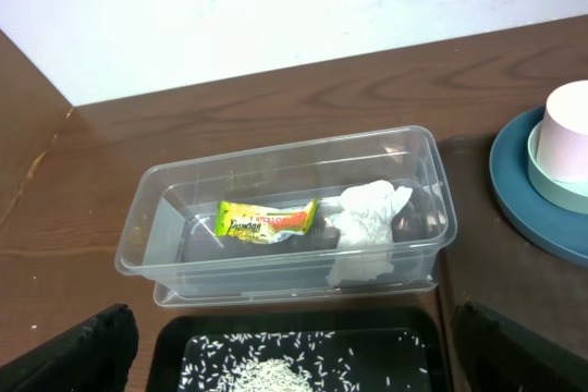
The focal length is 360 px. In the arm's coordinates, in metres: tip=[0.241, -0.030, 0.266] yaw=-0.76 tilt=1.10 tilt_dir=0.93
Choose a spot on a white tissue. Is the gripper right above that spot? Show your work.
White tissue: at (370, 201)
Where the gripper would land: below the picture
Offset right in the picture ≈ 0.038 m
Offset up in the picture ≈ 0.201 m
Picture right, in the arm's axes = (cos(yaw), sin(yaw)) = (cos(-0.76), sin(-0.76)) = (0.725, -0.689)
Picture up, in the arm's axes = (-sin(yaw), cos(yaw)) = (0.689, 0.725)
Move = offset right * picture right + offset up * picture up = 0.038 * (0.725, -0.689) + 0.201 * (0.689, 0.725) = (0.166, 0.120) m
Goal = tip + move = (0.241, -0.030) + (0.166, 0.120) = (0.407, 0.090) m
Length of the move = sqrt(0.166^2 + 0.120^2) = 0.205 m
Lined up (within 0.02 m)? 0.205 >= 0.02, so no
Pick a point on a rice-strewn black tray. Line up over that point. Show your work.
Rice-strewn black tray: at (388, 335)
Where the gripper would land: below the picture
Offset right in the picture ≈ 0.038 m
Offset up in the picture ≈ 0.065 m
Picture right, in the arm's axes = (cos(yaw), sin(yaw)) = (cos(-0.76), sin(-0.76)) = (0.725, -0.689)
Picture up, in the arm's axes = (-sin(yaw), cos(yaw)) = (0.689, 0.725)
Move = offset right * picture right + offset up * picture up = 0.038 * (0.725, -0.689) + 0.065 * (0.689, 0.725) = (0.072, 0.021) m
Goal = tip + move = (0.241, -0.030) + (0.072, 0.021) = (0.313, -0.009) m
Length of the move = sqrt(0.072^2 + 0.021^2) = 0.075 m
Lined up before the move (within 0.02 m)? 0.075 >= 0.02, so no
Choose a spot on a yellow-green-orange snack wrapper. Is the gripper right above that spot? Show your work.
Yellow-green-orange snack wrapper: at (261, 224)
Where the gripper would land: below the picture
Offset right in the picture ≈ -0.091 m
Offset up in the picture ≈ 0.194 m
Picture right, in the arm's axes = (cos(yaw), sin(yaw)) = (cos(-0.76), sin(-0.76)) = (0.725, -0.689)
Picture up, in the arm's axes = (-sin(yaw), cos(yaw)) = (0.689, 0.725)
Move = offset right * picture right + offset up * picture up = -0.091 * (0.725, -0.689) + 0.194 * (0.689, 0.725) = (0.068, 0.203) m
Goal = tip + move = (0.241, -0.030) + (0.068, 0.203) = (0.309, 0.173) m
Length of the move = sqrt(0.068^2 + 0.203^2) = 0.214 m
Lined up (within 0.02 m)? 0.214 >= 0.02, so no
